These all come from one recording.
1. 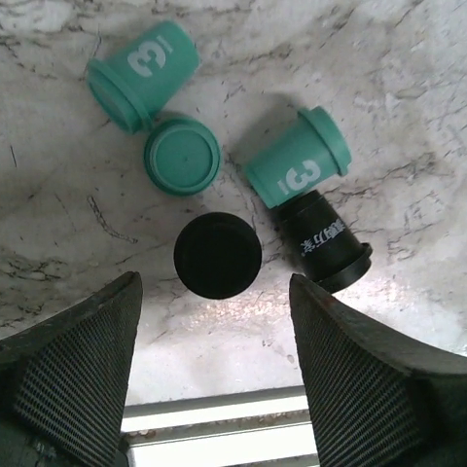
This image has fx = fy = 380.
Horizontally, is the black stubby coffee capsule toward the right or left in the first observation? right
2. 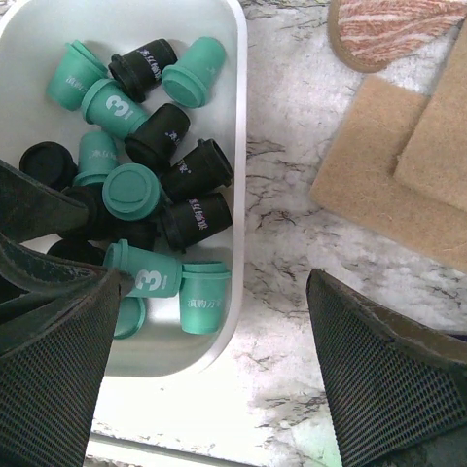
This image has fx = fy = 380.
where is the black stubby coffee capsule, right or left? left
